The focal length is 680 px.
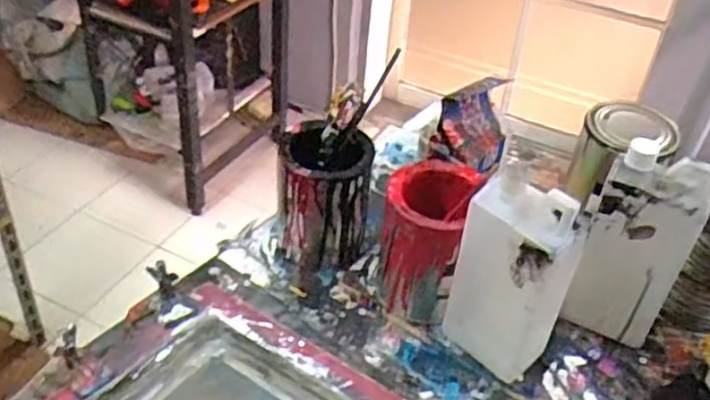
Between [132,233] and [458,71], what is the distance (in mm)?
1346

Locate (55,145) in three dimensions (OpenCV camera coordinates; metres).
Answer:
(-0.994, -0.182, 2.278)

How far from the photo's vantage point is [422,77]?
2576 millimetres

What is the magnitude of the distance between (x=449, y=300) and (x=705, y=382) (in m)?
0.276

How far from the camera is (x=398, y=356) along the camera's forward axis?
2.400 ft

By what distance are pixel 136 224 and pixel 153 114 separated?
0.326 m

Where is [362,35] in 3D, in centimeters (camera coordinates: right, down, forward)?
(2.4, -55.8, 231.8)

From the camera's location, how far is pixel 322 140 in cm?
79.5

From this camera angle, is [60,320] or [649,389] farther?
[60,320]

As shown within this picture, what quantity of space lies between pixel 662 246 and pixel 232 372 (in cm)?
44.3

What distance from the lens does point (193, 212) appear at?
2104 mm

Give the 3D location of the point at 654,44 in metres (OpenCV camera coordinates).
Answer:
(1.100, -0.571, 2.509)

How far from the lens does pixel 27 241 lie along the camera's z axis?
1.966 m

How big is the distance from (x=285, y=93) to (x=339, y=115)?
5.482 ft

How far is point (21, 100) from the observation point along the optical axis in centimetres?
256.2

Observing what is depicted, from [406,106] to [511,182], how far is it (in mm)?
2086

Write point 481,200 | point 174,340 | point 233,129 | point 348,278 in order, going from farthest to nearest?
1. point 233,129
2. point 348,278
3. point 174,340
4. point 481,200

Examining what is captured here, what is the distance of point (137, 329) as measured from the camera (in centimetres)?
72.5

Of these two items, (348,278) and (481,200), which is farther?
(348,278)

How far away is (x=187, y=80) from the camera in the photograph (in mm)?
1812

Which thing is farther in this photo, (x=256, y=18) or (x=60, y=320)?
(x=256, y=18)

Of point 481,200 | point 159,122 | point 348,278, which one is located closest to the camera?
point 481,200

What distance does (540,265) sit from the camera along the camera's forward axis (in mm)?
581
